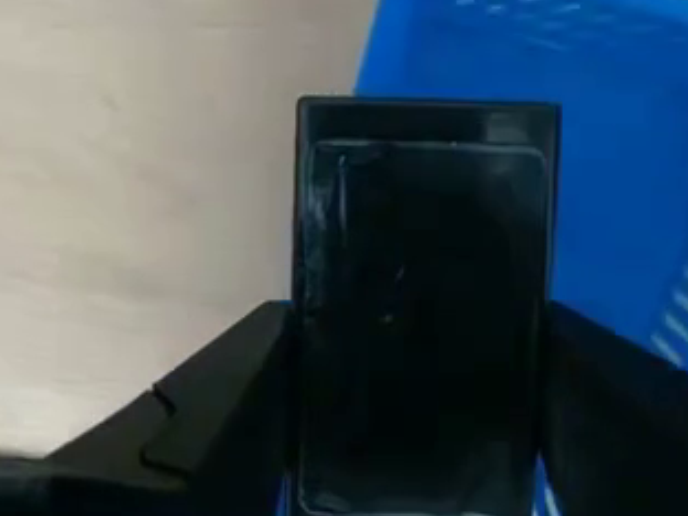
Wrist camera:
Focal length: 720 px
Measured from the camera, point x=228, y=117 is 183 millimeters away.
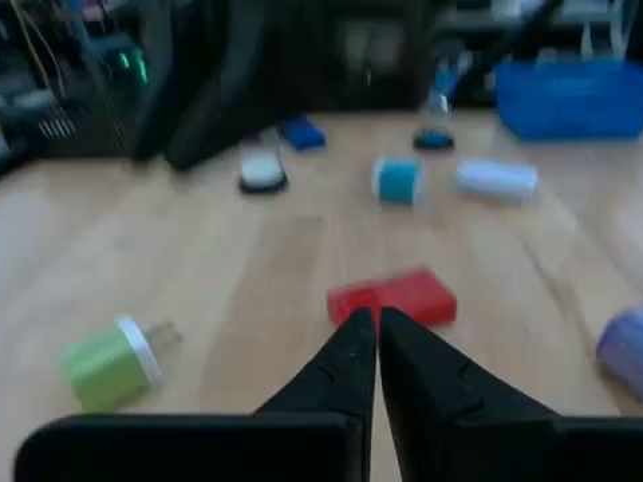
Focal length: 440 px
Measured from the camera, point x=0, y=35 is 3555 millimeters away.
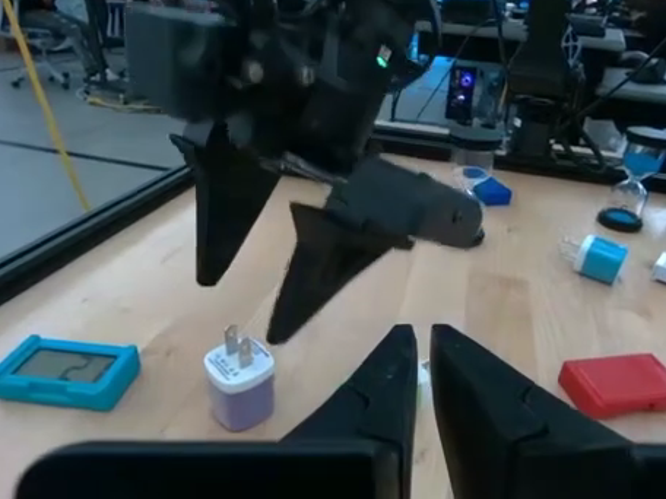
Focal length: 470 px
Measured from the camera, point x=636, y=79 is 897 millimeters away.
